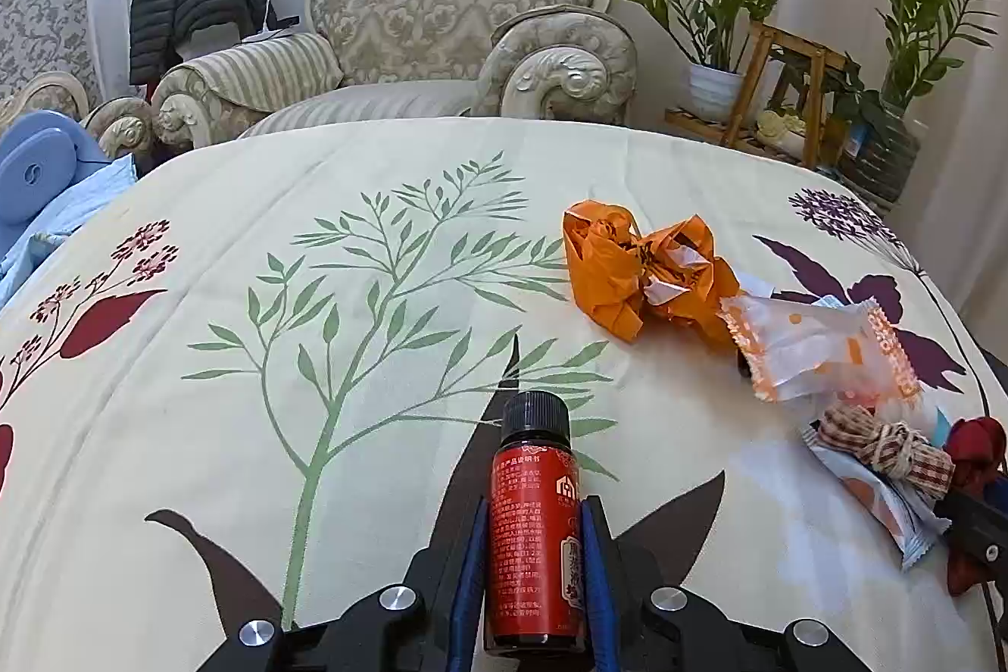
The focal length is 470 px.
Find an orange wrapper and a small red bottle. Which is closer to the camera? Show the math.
Orange wrapper: at (671, 270), depth: about 16.3 cm
Small red bottle: at (536, 595), depth: about 9.3 cm
Comparison: 9.3 < 16.3
Answer: small red bottle
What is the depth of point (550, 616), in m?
0.091
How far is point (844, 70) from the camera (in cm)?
59.2
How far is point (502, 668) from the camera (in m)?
0.102
